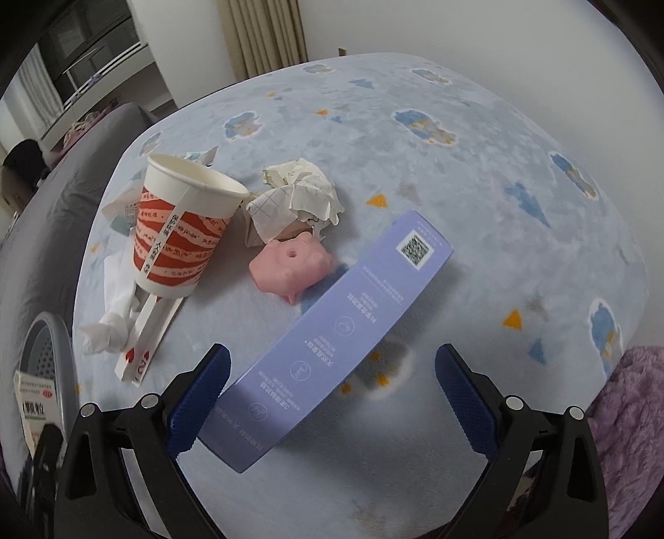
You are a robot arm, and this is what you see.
Measured across, the pink toy comes to 0.045 meters.
In camera coordinates, the red-patterned paper cup has a depth of 0.114 meters.
